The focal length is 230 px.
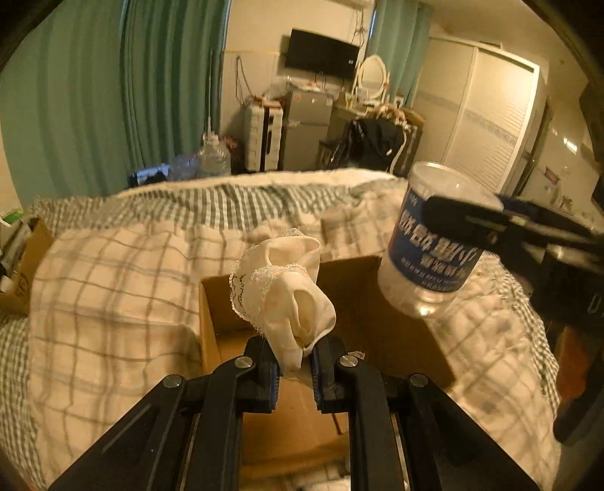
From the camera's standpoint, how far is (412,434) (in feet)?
0.163

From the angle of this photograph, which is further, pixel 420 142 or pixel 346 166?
pixel 420 142

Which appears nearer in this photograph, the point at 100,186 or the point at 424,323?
the point at 424,323

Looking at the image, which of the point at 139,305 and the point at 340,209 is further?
the point at 340,209

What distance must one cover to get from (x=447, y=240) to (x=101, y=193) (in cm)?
177.0

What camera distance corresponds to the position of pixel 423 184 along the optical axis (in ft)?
0.319

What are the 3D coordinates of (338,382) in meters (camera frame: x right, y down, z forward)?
(0.017, 0.045, 0.075)

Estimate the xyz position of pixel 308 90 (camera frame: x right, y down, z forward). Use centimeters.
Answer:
(13.2, -142.0, 159.1)

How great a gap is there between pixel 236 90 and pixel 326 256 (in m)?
2.088

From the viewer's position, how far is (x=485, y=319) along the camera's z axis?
250 millimetres

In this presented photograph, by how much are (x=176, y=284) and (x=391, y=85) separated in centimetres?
290.0

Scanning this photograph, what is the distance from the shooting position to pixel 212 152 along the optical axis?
147.7 centimetres

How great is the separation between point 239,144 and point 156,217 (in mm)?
1764

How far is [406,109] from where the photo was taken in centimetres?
205.7

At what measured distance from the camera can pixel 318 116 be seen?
177.9 centimetres

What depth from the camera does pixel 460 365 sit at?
223 mm

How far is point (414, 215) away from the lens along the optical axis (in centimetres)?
10.6

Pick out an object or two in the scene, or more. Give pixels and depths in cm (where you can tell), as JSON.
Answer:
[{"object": "open brown cardboard box", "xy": [219, 302], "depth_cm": 24.7}, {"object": "cream lace-trimmed cloth", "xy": [287, 287]}]
